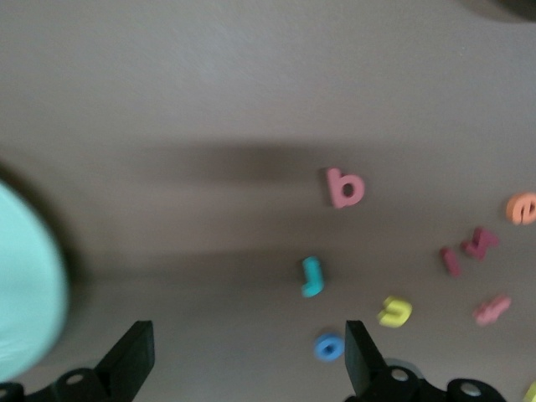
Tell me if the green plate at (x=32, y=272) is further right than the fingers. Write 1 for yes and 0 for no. 0
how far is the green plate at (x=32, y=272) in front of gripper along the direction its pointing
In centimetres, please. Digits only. 8.2
